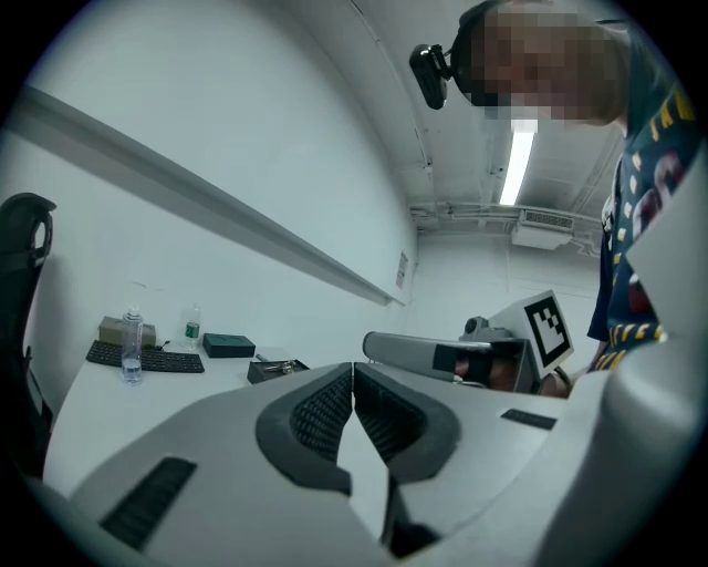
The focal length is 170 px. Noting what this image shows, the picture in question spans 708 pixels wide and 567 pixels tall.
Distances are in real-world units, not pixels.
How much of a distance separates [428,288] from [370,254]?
1.85 metres

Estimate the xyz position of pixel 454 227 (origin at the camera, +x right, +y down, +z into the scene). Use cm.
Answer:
(203.7, -110.4, 292.8)

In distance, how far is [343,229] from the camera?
1.28 m

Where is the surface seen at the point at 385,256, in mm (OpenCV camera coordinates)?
(414, -328, 2016)

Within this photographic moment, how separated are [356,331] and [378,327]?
61.5 centimetres

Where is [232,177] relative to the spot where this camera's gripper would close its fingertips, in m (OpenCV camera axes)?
(-0.543, -0.527, 0.469)

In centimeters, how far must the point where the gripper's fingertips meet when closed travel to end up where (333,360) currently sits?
173.0

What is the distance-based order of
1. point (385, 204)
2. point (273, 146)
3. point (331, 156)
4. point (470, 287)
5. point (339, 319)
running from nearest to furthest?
point (273, 146), point (331, 156), point (339, 319), point (385, 204), point (470, 287)

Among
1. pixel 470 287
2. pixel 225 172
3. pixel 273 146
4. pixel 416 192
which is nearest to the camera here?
pixel 225 172

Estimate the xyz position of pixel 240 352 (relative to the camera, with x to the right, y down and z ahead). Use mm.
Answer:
(-569, 358, 721)

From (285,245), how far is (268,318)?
493 millimetres

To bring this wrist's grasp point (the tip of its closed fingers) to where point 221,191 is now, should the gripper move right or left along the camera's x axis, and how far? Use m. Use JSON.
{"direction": "left", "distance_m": 0.577}

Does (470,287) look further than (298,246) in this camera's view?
Yes

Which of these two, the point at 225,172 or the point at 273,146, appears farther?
the point at 273,146

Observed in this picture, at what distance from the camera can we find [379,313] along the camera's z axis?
243.5 centimetres

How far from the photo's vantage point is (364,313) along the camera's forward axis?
80.53 inches

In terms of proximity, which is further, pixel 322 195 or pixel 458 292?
pixel 458 292

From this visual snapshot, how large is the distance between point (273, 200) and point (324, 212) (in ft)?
1.28

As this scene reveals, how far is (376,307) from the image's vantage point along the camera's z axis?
2.31 m

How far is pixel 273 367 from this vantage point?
621 millimetres

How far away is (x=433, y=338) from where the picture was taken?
268.6 centimetres

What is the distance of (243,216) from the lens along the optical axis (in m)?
0.79

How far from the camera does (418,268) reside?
3.17 metres

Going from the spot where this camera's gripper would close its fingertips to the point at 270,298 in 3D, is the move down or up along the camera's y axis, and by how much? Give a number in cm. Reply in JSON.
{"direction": "down", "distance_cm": 4.7}

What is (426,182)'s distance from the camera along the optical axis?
2.04 metres

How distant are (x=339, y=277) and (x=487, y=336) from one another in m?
1.46

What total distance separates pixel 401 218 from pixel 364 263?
1.24 meters
